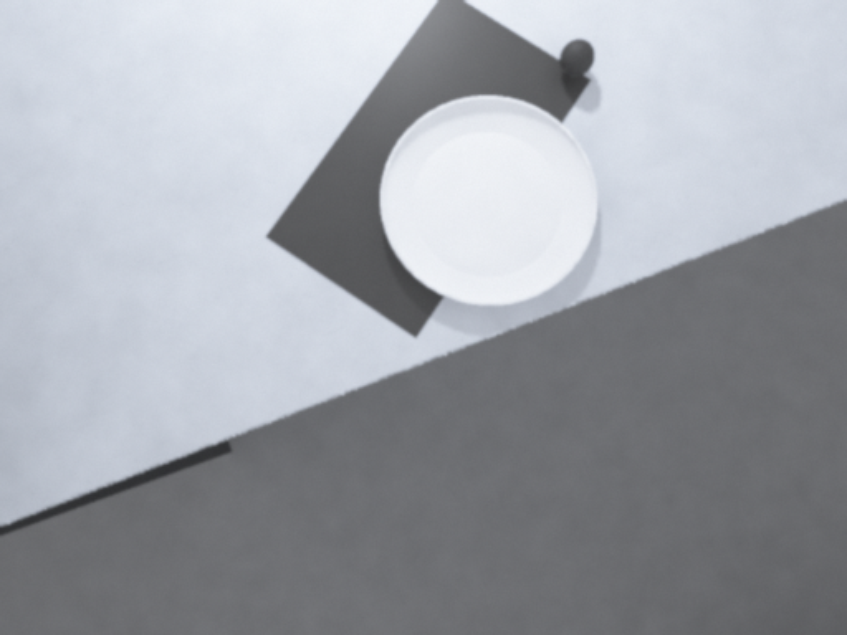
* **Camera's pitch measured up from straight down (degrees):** 7 deg
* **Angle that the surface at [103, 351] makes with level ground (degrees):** 0 deg
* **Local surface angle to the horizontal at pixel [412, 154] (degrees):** 21 deg
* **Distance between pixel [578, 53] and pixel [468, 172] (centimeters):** 19.1 centimetres
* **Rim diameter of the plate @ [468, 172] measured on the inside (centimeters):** 25.6 centimetres
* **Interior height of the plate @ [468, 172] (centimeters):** 1.8 centimetres
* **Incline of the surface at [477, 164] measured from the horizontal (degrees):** 0 deg
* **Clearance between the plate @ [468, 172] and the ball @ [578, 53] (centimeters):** 6.1 centimetres
